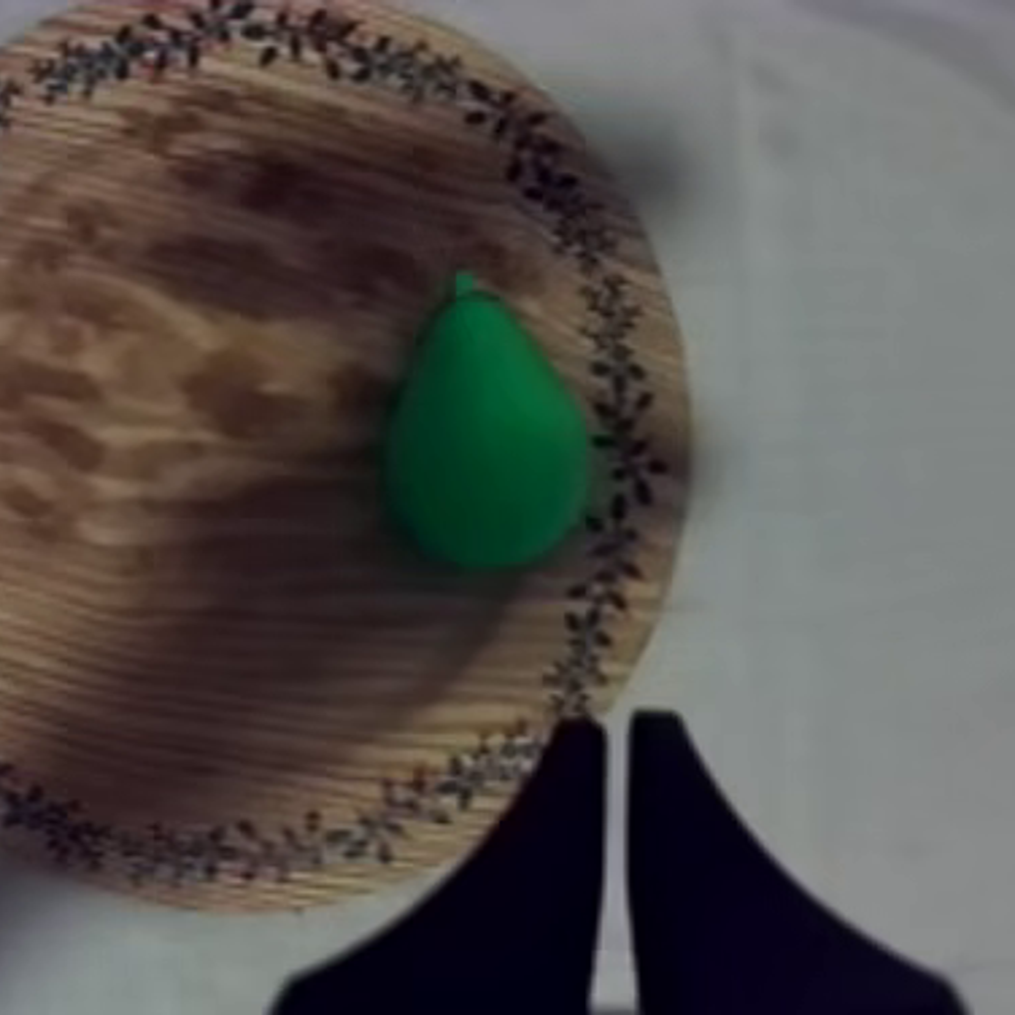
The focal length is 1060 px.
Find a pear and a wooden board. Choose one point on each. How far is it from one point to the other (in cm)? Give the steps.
Pear: at (487, 441), depth ≈ 28.9 cm
Wooden board: at (228, 705), depth ≈ 31.2 cm
Difference across the image ≈ 12.1 cm
Depth difference = 31.2 − 28.9 = 2.3 cm
Total distance = √(difference across the image² + depth difference²) = √(12.1² + 2.3²) = 12.3 cm
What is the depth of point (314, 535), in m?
0.320
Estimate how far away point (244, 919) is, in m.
0.317
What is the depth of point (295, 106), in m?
0.306
